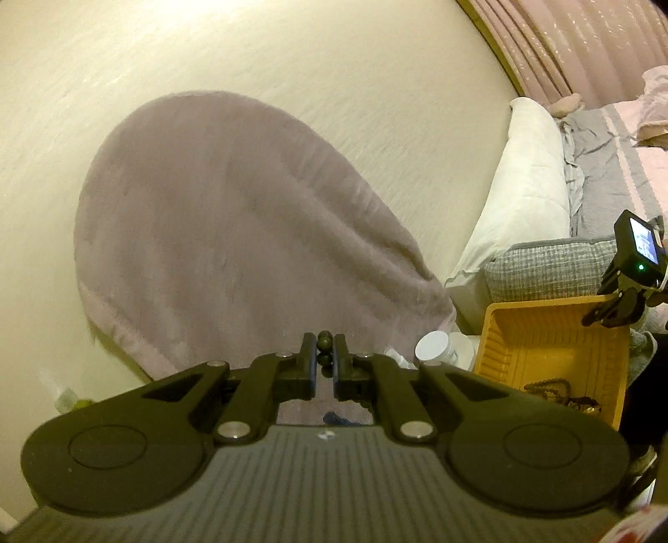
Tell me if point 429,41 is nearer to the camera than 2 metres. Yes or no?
Yes
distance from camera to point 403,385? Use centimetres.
7.9 centimetres or so.
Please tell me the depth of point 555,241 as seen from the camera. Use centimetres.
Depth: 45.6 centimetres.
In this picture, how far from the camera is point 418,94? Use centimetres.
About 72.2 centimetres.
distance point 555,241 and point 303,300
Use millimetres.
Just about 464 millimetres.
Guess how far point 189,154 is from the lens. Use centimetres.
Its depth is about 32.6 centimetres.
